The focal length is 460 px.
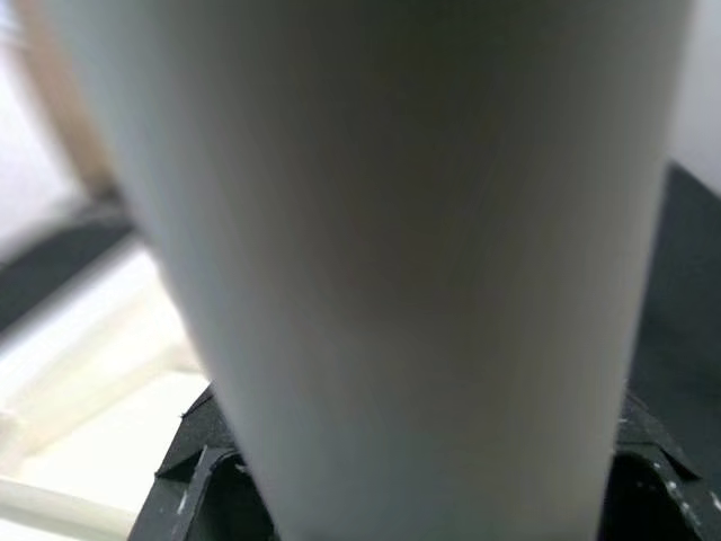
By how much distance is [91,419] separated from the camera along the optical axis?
323 mm

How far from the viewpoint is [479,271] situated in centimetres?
4.8

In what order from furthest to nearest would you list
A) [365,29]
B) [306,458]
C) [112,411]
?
[112,411], [306,458], [365,29]

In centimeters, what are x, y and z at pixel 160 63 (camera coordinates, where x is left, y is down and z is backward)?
(2.0, -2.1, -4.6)

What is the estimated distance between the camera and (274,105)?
0.045 m

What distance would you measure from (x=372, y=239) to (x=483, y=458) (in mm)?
33

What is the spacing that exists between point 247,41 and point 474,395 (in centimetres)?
4.5

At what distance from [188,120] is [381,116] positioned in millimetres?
20

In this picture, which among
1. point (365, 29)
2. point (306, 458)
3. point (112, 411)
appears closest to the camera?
point (365, 29)

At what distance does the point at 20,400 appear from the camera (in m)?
0.329

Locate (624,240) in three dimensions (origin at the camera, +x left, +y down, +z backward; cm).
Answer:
(-3.0, -0.3, -5.1)

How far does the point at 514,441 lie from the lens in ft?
0.189

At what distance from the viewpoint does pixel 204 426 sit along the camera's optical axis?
2.75 inches

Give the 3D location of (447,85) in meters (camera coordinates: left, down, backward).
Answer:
(-0.008, -0.017, -0.042)

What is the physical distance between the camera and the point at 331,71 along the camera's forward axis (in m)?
0.043

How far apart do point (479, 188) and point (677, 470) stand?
50mm

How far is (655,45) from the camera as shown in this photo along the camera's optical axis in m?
0.045

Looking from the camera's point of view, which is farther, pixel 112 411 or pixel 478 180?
pixel 112 411

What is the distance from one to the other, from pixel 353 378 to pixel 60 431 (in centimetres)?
35.0

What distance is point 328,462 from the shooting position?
2.39 inches

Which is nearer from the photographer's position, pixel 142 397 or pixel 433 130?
pixel 433 130

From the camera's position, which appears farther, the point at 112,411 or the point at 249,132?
the point at 112,411

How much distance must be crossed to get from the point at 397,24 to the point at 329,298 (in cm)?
2.7
